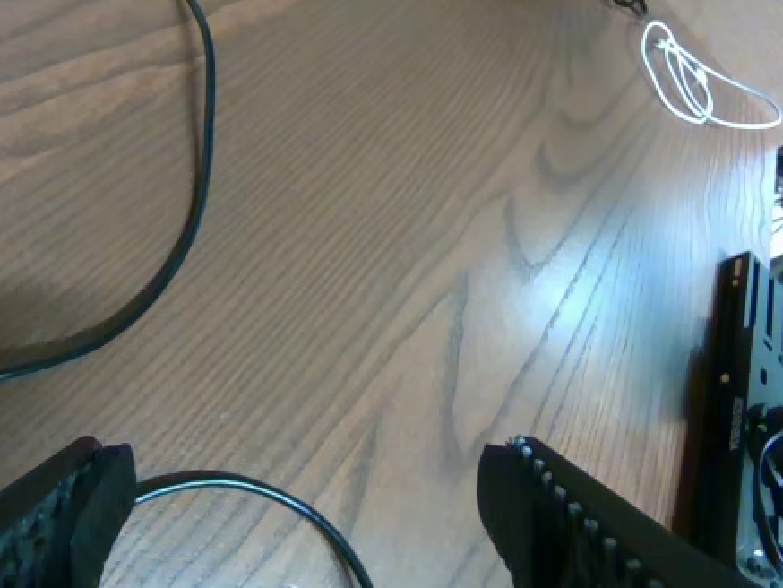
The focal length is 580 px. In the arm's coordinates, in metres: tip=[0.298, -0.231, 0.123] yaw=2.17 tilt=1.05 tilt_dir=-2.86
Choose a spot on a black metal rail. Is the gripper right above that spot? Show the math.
Black metal rail: pixel (749, 389)
Going straight down, the gripper lands at: (117, 529)
Gap right in the picture ~ 0.389 m
Gap up in the picture ~ 0.100 m
Picture right, in the arm's axes = (cos(yaw), sin(yaw)) = (cos(2.17), sin(2.17)) = (-0.564, 0.826)
Picture up, in the arm's axes = (-sin(yaw), cos(yaw)) = (-0.826, -0.564)
Move = gap right * picture right + gap up * picture up = 0.389 * (-0.564, 0.826) + 0.100 * (-0.826, -0.564) = (-0.302, 0.265) m
Target = tip + move = (0.298, -0.231) + (-0.302, 0.265) = (-0.004, 0.034) m
Length of the move = sqrt((-0.302)**2 + 0.265**2) = 0.402 m
Lined up (within 0.02 m)? 0.402 >= 0.02, so no
